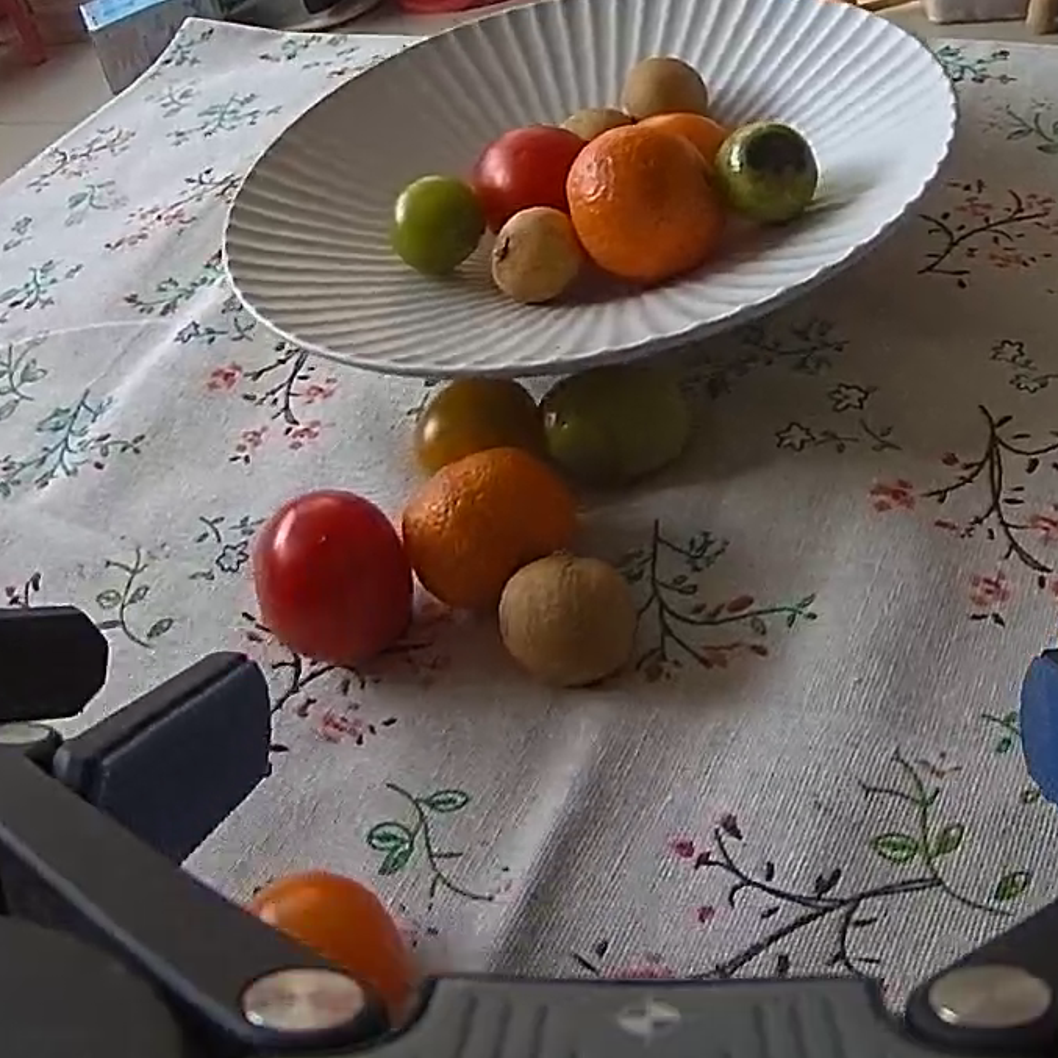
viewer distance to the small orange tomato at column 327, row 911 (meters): 0.173
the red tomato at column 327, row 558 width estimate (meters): 0.032
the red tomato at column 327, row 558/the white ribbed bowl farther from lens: white ribbed bowl
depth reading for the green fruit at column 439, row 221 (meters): 0.315
